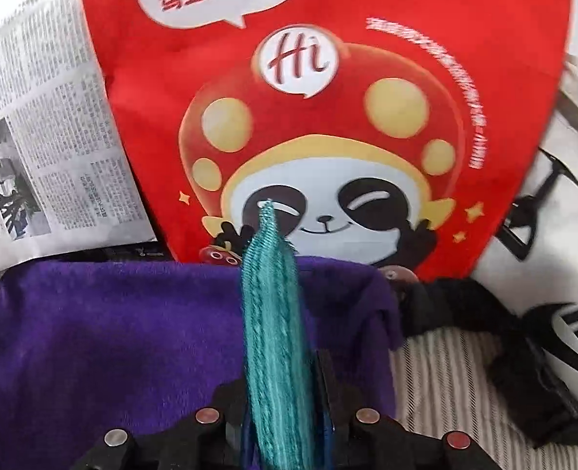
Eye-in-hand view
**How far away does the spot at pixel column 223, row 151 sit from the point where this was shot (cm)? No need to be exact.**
The spot at pixel column 223, row 151 sits about 15 centimetres away.

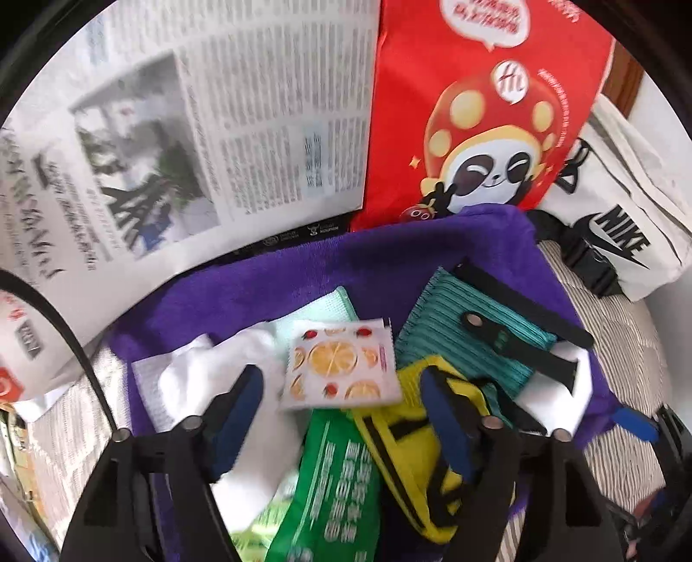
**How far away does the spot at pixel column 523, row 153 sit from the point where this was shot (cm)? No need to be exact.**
The spot at pixel column 523, row 153 sits about 16 centimetres away.

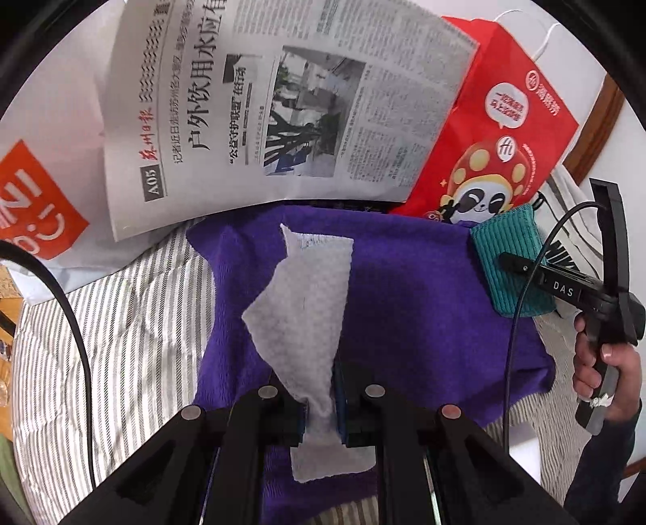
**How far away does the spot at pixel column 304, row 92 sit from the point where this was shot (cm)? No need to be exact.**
The spot at pixel column 304, row 92 sits about 14 centimetres away.

